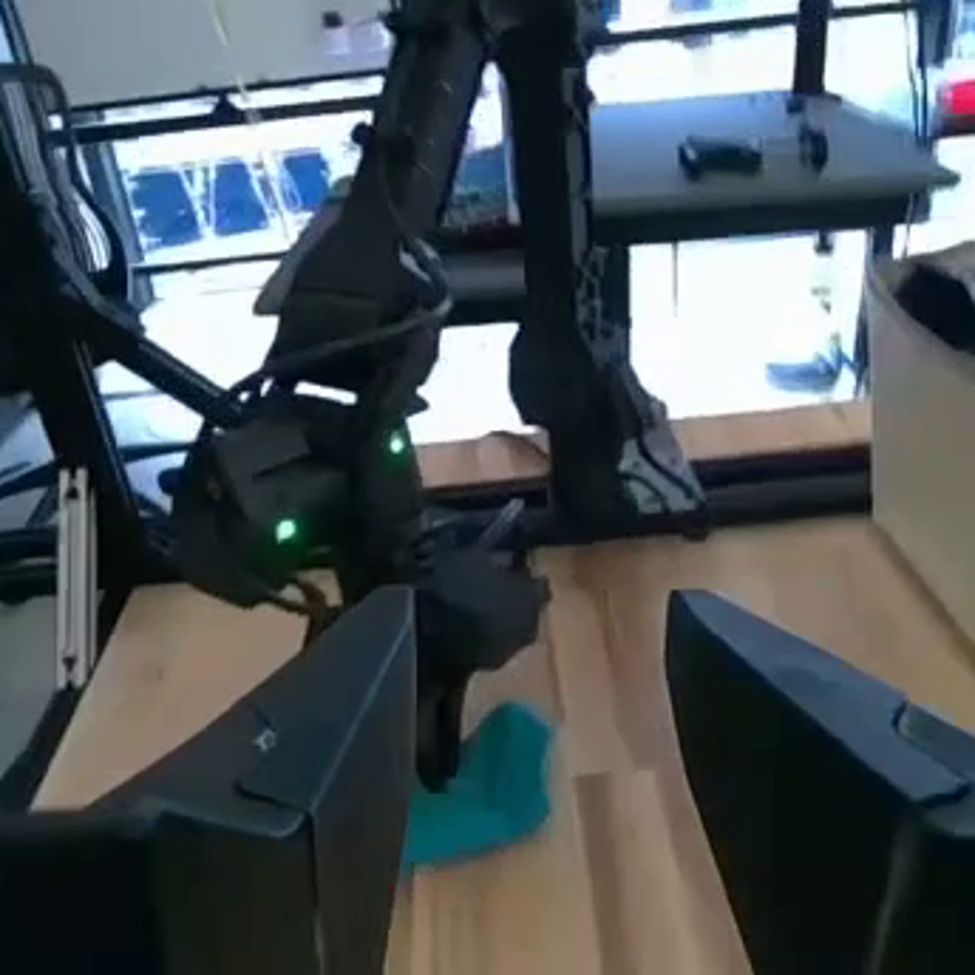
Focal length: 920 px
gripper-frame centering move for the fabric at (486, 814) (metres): left 0.006; down 0.292
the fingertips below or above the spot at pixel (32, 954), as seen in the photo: above
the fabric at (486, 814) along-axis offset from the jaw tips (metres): 0.300
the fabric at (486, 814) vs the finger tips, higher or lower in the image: lower
